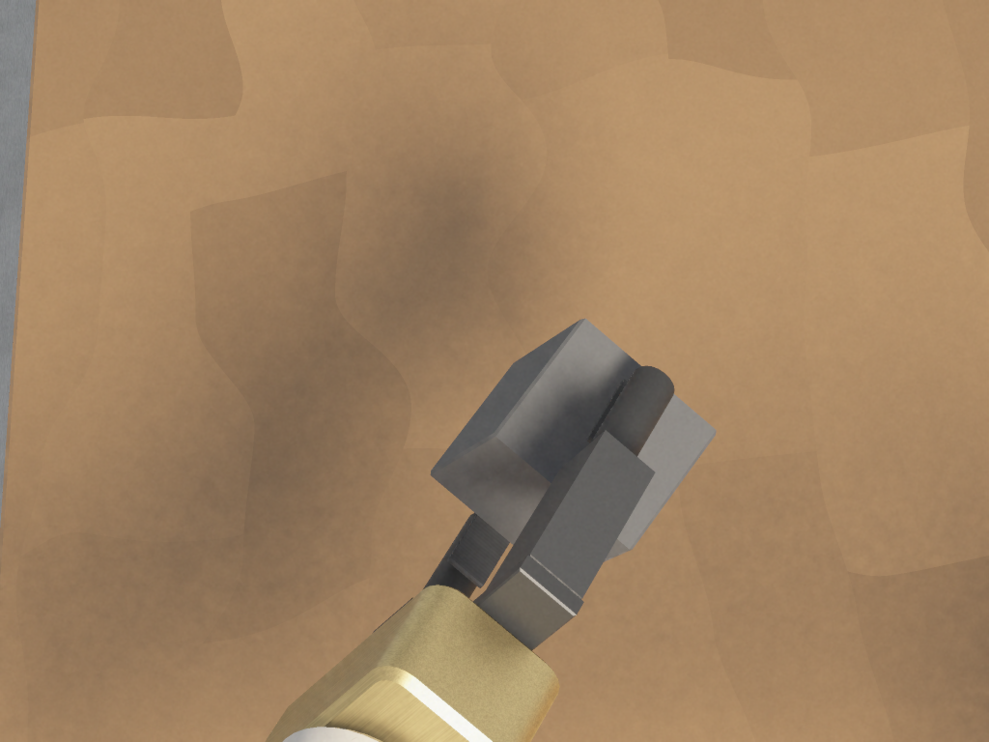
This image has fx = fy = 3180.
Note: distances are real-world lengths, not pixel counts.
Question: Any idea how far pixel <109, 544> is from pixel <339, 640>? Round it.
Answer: About 0.10 meters

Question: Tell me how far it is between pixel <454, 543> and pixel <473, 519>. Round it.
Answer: About 0.01 meters

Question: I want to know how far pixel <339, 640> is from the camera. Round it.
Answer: About 1.05 meters

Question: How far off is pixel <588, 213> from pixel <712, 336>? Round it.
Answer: About 0.08 meters

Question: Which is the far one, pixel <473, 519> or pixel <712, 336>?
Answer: Pixel <712, 336>

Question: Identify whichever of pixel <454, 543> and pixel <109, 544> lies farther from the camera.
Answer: Pixel <109, 544>

